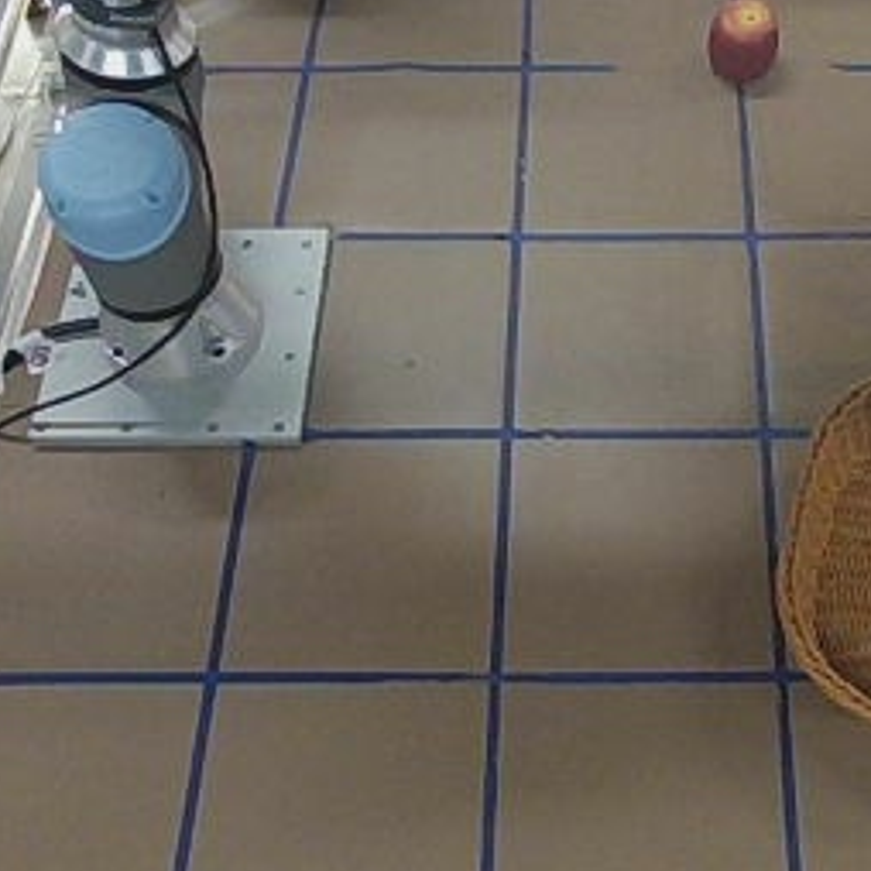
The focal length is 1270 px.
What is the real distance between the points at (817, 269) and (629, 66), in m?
0.349
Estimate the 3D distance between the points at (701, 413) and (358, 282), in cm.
37.4
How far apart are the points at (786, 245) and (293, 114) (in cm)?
56.2
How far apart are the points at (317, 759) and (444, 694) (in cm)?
11.4
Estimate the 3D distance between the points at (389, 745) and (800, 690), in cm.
34.2
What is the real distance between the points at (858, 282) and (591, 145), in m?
0.329
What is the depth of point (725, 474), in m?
1.159
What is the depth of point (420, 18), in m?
1.457
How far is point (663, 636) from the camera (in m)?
1.083
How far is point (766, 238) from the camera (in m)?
1.299
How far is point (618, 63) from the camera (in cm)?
142.4
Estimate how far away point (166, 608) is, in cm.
109.5
